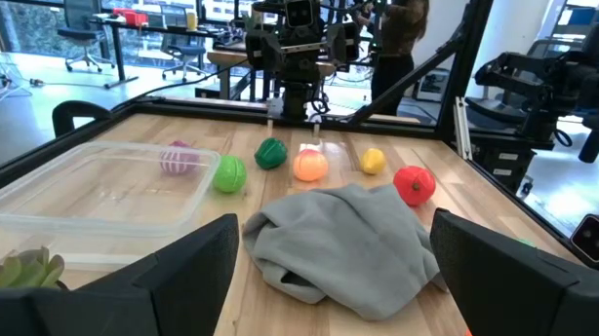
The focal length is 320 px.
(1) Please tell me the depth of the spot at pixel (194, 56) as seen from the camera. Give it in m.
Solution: 3.782
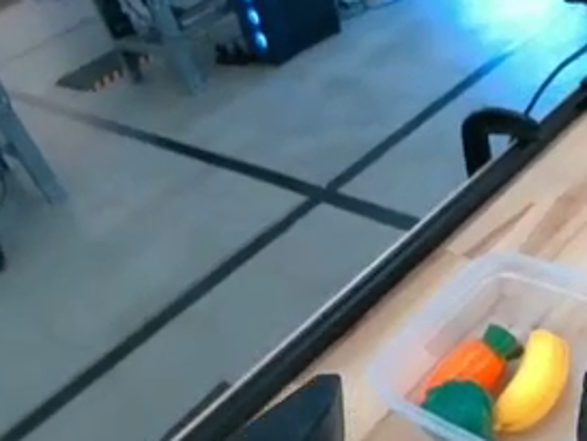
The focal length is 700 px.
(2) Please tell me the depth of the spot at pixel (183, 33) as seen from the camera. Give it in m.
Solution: 3.539
